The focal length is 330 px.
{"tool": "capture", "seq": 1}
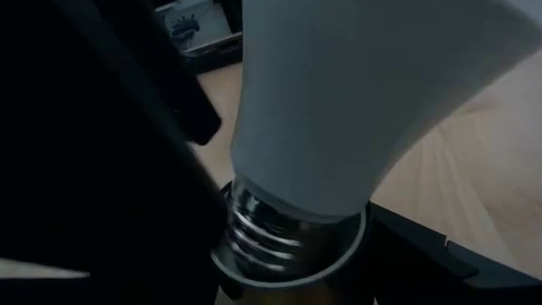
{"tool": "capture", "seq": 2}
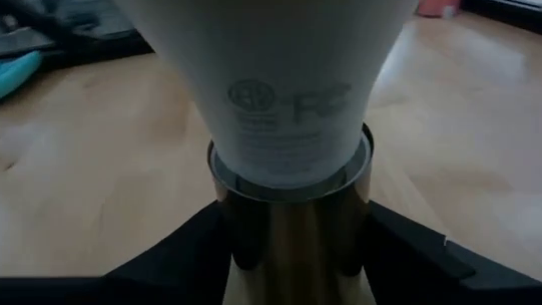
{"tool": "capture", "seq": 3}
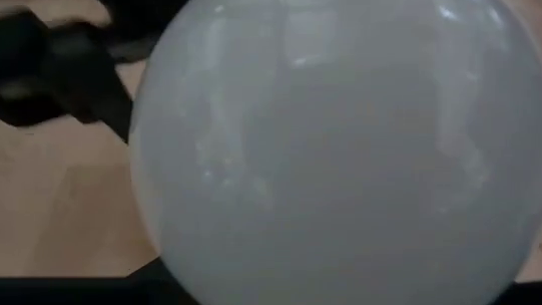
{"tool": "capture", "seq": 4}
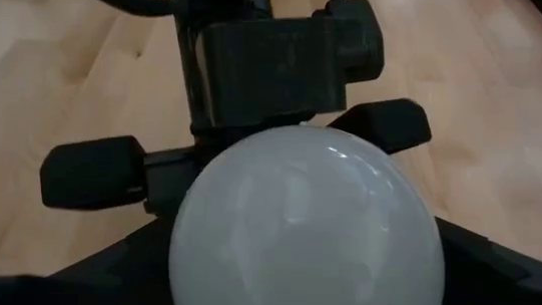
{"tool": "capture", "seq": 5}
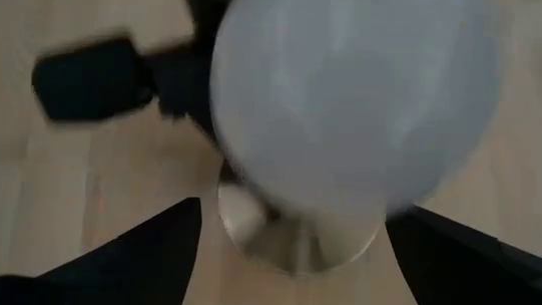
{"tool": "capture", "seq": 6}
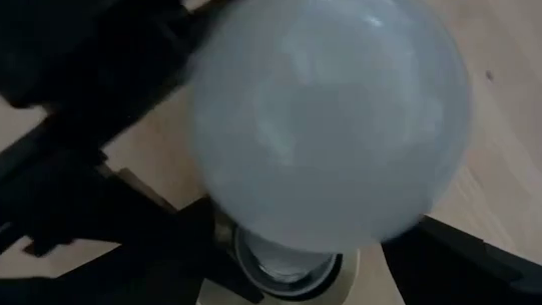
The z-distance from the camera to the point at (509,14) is 246 mm.
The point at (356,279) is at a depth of 188 mm.
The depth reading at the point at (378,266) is 191 mm.
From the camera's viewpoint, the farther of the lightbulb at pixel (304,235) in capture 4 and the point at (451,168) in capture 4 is the point at (451,168) in capture 4.
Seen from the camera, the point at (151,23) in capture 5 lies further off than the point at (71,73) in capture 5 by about 123 mm.
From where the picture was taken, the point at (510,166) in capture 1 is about 171 mm away.
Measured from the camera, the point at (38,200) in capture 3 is 216 mm away.
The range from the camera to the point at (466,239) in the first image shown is 146 mm.
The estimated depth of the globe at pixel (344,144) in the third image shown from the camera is 53 mm.
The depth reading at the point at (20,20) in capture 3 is 124 mm.
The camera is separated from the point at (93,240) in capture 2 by 167 mm.
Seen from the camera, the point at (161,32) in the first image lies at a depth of 105 mm.
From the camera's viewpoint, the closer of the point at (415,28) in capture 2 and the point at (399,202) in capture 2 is the point at (399,202) in capture 2.
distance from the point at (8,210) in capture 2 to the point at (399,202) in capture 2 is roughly 230 mm
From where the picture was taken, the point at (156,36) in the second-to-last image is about 231 mm away.
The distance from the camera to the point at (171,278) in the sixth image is 73 mm.
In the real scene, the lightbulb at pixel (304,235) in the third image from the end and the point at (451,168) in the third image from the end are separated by 243 mm, point to point.
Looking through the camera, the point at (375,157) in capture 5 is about 71 mm away.
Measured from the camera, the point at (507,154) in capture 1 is 178 mm away.
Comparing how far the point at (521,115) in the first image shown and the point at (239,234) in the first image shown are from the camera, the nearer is the point at (239,234) in the first image shown.
